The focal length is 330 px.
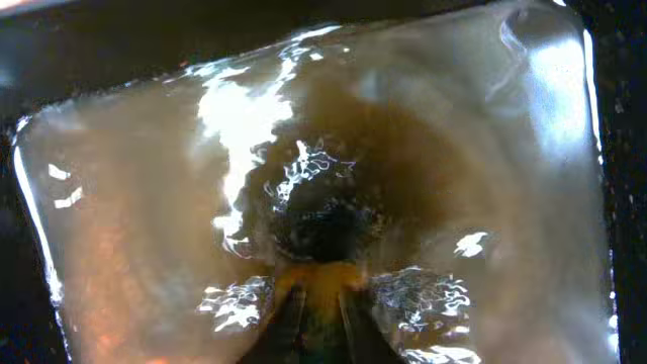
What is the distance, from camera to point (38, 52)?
68 mm

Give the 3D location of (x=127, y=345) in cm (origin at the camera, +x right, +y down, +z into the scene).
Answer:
(-6.2, 5.3, 10.5)

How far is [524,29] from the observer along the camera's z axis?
84 mm

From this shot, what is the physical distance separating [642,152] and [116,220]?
0.463 ft

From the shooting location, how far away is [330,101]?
0.292 ft

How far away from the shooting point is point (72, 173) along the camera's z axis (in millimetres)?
98

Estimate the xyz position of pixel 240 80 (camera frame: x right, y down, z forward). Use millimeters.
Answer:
(-21, -27, 87)

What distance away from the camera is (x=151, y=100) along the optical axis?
89 millimetres

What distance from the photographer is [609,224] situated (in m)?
0.087

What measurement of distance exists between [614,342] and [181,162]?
135 mm

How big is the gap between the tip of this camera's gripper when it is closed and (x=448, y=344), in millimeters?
41

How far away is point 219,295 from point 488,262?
0.079 metres

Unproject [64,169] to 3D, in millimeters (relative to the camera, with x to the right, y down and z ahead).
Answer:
(-77, -3, 98)

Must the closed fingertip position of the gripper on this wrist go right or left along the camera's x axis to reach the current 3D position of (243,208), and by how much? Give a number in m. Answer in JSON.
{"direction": "left", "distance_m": 0.022}

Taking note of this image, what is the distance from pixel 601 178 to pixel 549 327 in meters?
0.045

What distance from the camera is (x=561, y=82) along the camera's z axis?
0.084 m

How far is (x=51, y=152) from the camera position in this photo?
97mm

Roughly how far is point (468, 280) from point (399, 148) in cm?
4.4

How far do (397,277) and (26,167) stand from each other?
4.54 inches

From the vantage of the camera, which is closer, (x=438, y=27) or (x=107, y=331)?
(x=438, y=27)

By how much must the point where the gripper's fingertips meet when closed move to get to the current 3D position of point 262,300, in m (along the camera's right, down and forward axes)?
(-0.017, 0.001, 0.003)

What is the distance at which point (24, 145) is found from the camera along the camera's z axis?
0.317 ft
